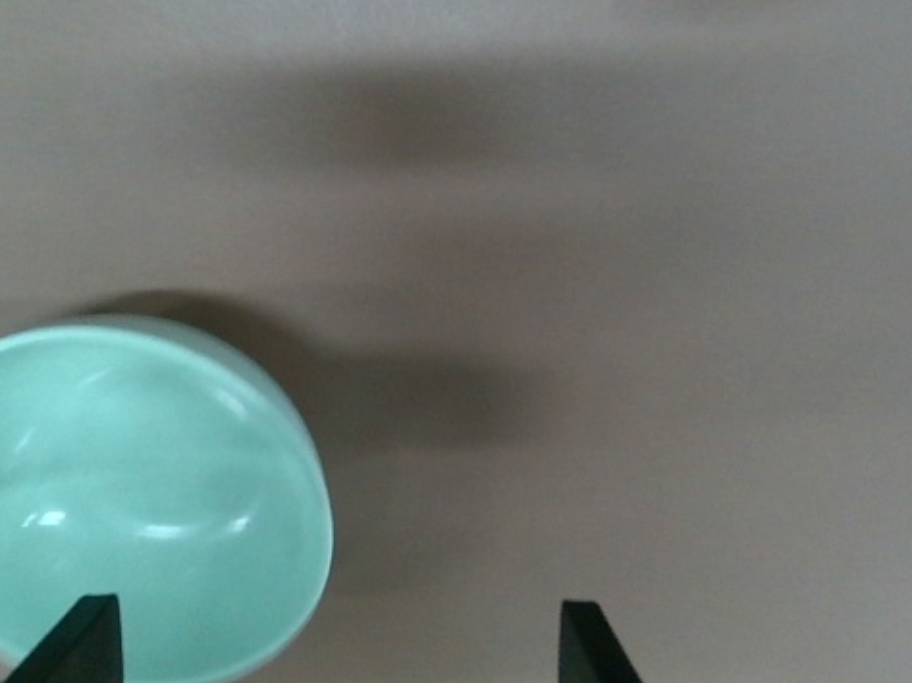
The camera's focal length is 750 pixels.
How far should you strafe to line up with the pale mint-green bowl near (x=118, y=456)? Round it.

Left by 3 inches.

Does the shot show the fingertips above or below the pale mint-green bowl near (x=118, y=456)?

Below.

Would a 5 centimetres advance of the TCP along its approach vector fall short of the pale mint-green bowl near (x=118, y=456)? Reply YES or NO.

YES.

